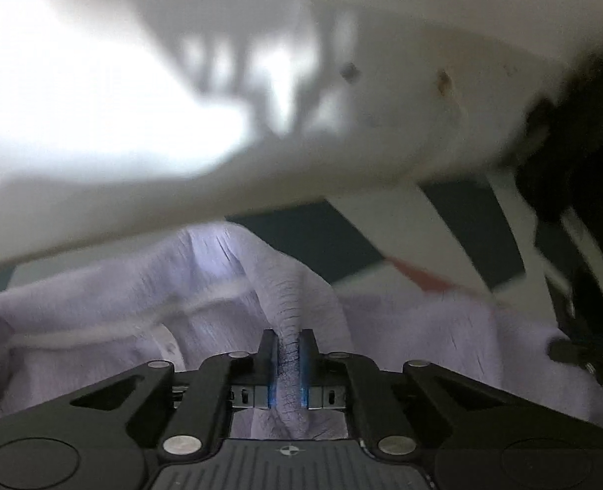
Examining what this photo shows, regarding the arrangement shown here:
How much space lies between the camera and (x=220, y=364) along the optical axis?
0.306 ft

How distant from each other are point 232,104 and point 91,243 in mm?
133

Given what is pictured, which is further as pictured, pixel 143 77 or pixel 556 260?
pixel 556 260

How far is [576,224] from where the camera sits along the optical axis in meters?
0.344

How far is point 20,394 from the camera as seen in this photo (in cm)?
11.9

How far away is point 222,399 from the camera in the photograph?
76mm

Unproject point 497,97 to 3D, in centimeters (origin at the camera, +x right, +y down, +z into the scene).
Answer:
(15.5, -11.7, 24.9)

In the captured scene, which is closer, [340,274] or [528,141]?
[340,274]

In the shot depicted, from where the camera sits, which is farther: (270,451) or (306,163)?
(306,163)

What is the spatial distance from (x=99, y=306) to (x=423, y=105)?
22.8 centimetres

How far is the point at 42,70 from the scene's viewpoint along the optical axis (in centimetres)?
12.9

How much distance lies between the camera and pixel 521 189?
1.172 ft

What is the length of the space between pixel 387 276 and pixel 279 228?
0.077 metres

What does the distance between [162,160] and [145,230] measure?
0.059m

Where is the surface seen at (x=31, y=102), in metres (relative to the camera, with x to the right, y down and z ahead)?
(-0.132, -0.072, 0.138)

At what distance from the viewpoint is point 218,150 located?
211mm

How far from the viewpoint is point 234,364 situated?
0.095 meters

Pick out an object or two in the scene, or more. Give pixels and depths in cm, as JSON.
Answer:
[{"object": "pale lilac garment", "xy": [79, 348], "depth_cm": 13.7}]
